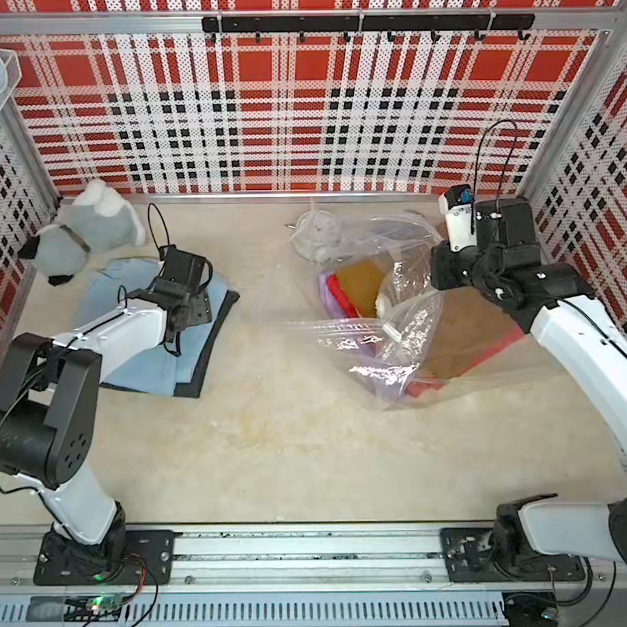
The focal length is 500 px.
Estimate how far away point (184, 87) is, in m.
1.058
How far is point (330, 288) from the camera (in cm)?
102.3
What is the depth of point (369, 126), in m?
1.155
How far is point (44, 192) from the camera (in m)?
1.215
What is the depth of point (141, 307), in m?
0.667
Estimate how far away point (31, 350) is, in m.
0.495
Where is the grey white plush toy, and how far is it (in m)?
(101, 216), 1.078 m
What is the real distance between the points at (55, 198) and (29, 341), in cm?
84.2
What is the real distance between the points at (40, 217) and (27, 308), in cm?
29.0
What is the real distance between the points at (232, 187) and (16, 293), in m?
0.563
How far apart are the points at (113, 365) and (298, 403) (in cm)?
43.7
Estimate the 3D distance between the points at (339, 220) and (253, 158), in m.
0.269
